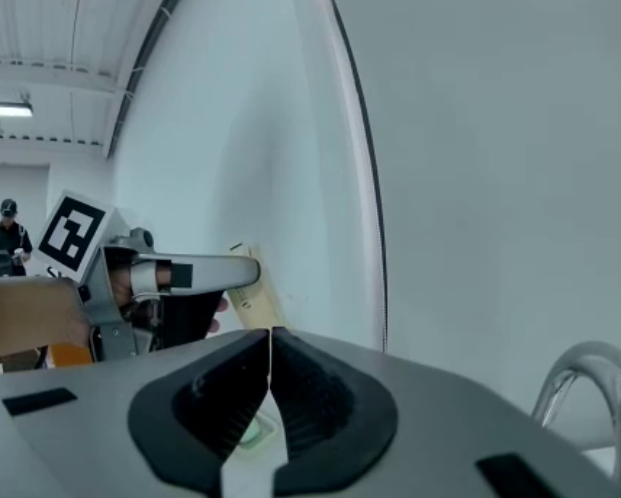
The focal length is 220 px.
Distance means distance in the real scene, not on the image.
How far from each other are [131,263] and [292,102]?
0.324 metres

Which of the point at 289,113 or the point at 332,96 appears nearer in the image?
the point at 289,113

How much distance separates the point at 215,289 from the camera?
0.172 meters

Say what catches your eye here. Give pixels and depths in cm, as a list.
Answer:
- toothbrush (256, 285): 20.3 cm

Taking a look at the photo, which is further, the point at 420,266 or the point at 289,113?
the point at 420,266

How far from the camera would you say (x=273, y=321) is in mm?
209

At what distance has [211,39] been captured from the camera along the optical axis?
45.9cm

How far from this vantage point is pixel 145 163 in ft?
3.044

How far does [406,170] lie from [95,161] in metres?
4.210

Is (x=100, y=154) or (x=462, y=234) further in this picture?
(x=100, y=154)

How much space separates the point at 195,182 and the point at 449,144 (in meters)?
0.595

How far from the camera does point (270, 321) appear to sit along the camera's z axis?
208mm

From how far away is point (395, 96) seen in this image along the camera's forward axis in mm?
359

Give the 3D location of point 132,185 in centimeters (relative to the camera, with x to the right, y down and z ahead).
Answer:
(-124.7, -43.0, 119.4)

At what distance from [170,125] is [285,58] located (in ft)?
2.098

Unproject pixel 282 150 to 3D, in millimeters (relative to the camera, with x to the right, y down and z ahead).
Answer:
(-43, -161, 332)

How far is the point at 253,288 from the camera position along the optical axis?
0.202 meters

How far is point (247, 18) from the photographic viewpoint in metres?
0.350
